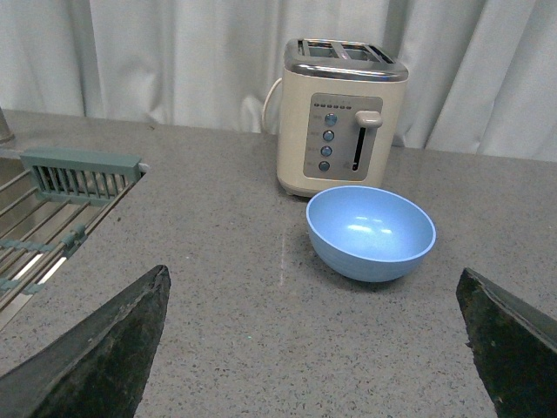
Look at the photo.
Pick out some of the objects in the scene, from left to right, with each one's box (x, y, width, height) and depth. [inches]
- white curtain: [0, 0, 557, 161], 23.3 in
- dish rack: [0, 147, 143, 165], 23.9 in
- cream toaster: [277, 39, 131, 157], 15.9 in
- blue bowl: [306, 185, 130, 97], 16.7 in

